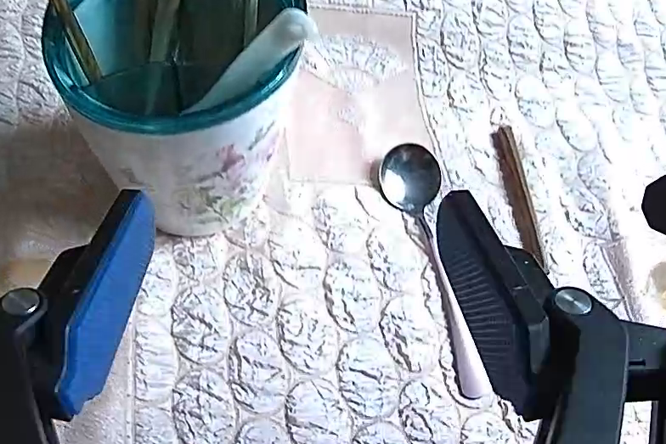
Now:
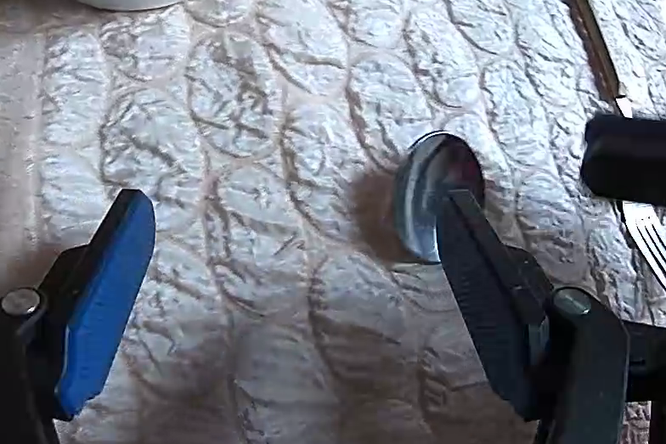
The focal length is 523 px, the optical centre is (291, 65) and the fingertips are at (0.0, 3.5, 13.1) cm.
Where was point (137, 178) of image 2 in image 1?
[190, 335]
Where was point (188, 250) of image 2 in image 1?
[216, 374]
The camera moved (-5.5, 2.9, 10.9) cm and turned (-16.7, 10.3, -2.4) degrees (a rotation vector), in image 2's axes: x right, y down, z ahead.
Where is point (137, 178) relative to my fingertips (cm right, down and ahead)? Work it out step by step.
Match in image 1: (190, 335)
Lens distortion: too large to triangulate
Estimated depth ≈ 14.3 cm
Right of the camera ≈ -4.4 cm
Down from the camera ≈ 3.2 cm
From the fingertips = (right, down, depth) - fingertips = (-4.4, 3.2, 14.3) - (0.0, 3.5, 13.1) = (-4.4, -0.3, 1.2) cm
Would the fingertips close on that exact spot? maybe
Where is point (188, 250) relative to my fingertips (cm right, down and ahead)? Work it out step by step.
Match in image 1: (216, 374)
Lens distortion: too large to triangulate
Estimated depth ≈ 13.7 cm
Right of the camera ≈ -2.9 cm
Down from the camera ≈ 5.1 cm
From the fingertips = (right, down, depth) - fingertips = (-2.9, 5.1, 13.7) - (0.0, 3.5, 13.1) = (-2.9, 1.6, 0.6) cm
Would the fingertips close on that exact spot? maybe
